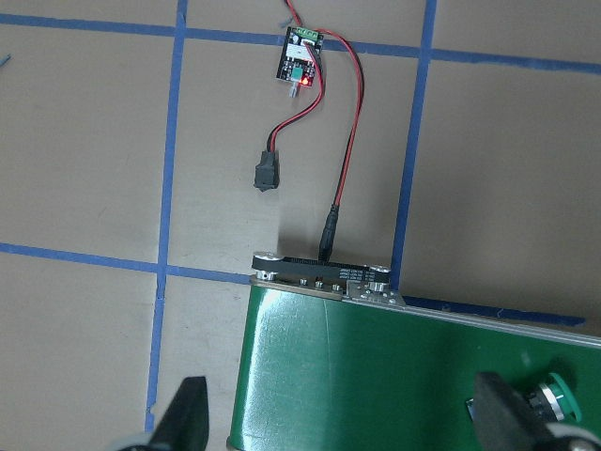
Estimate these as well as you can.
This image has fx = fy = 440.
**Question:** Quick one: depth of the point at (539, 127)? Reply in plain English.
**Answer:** The point at (539, 127) is at a depth of 16.1 in.

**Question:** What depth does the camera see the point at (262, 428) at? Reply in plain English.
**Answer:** Measured from the camera, the point at (262, 428) is 15.0 in away.

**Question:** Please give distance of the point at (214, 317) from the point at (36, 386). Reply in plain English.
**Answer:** As the crow flies, the point at (214, 317) to the point at (36, 386) is 8.7 in.

